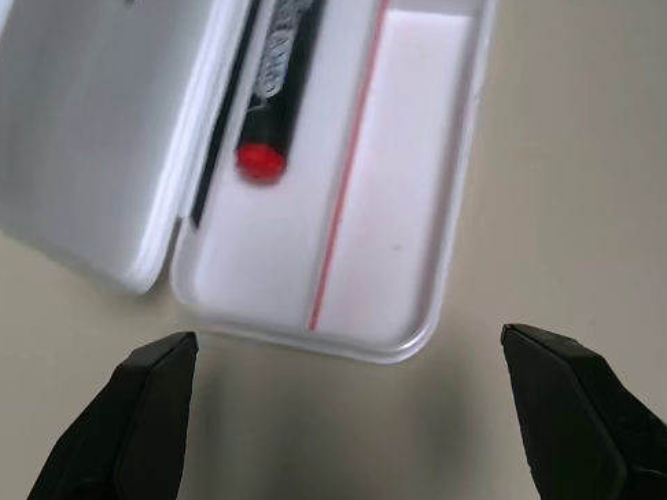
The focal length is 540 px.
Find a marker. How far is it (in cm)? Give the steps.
Position in the image: (275, 105)
Edges: (255, 80), (302, 91)
Apparent size = sqrt((302 - 255)^2 + (91 - 80)^2) = 48 px
Actual size: about 1.6 cm
Depth = focal length * actual size / apparent size = 540 * 1.6 / 48 = 18.0 cm
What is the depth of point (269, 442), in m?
0.176
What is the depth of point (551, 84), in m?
0.194
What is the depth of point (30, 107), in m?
0.124
